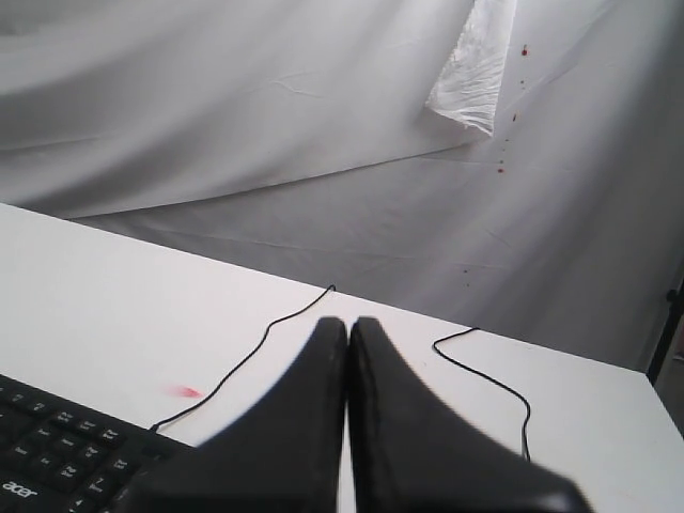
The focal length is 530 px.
Operator: Along the approach vector, what's the offset from the TCP to the keyboard at (64, 448)?
[A] 13.5 inches
[B] 7.2 inches
Robot: B
Operator: Figure out whether the keyboard at (64, 448) lies left or right of the hand.
[A] right
[B] left
Robot: B
